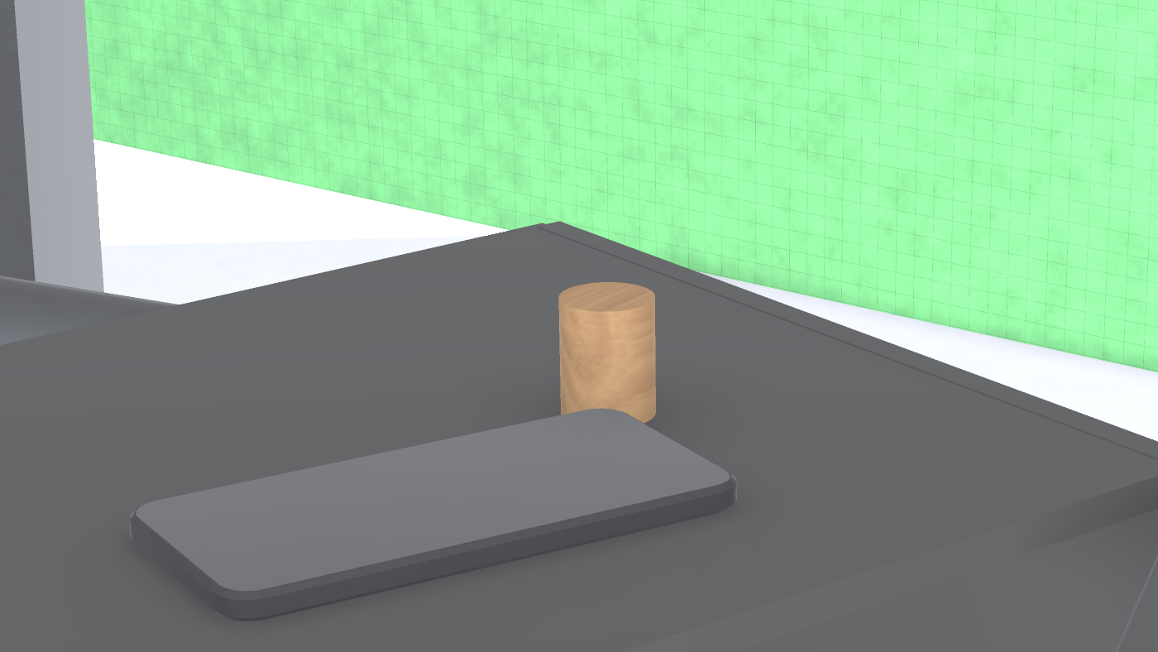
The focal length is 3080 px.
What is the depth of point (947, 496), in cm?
86.4
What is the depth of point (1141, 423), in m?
4.82
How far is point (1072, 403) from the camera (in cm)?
490.9
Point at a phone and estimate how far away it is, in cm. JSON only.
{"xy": [426, 512], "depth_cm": 83.6}
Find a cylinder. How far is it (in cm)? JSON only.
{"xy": [608, 349], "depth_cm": 91.1}
